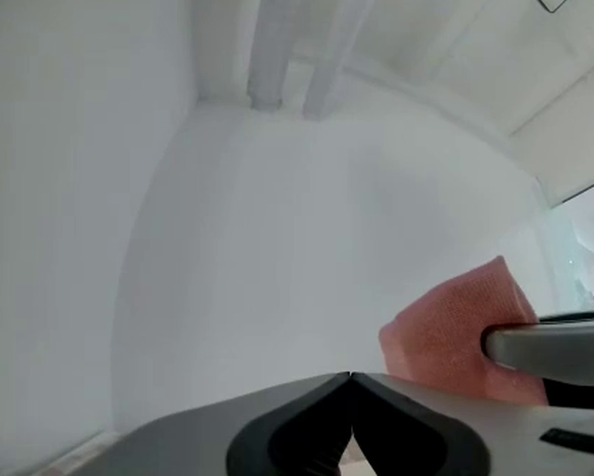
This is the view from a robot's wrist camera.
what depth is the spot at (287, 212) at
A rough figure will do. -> Somewhere near 27 inches.
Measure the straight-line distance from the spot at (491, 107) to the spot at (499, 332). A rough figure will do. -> It's about 87 inches.
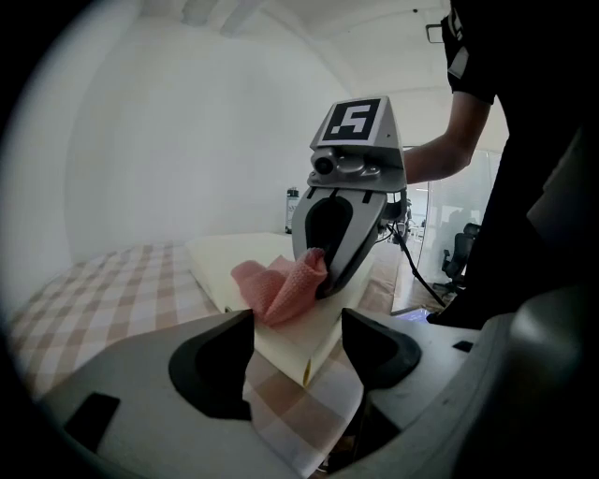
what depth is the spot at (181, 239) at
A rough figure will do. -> Somewhere near 18 inches.
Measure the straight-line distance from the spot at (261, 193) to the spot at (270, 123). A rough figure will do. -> It's about 15 inches.
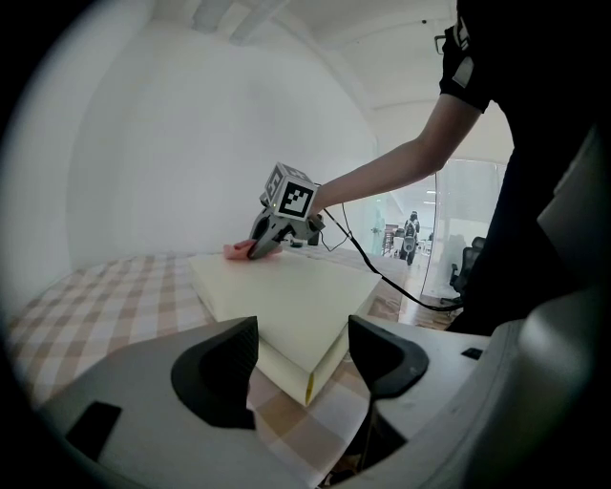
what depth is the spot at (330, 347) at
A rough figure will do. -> Somewhere near 4 inches.
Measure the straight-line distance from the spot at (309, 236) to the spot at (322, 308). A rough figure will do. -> It's about 8 inches.
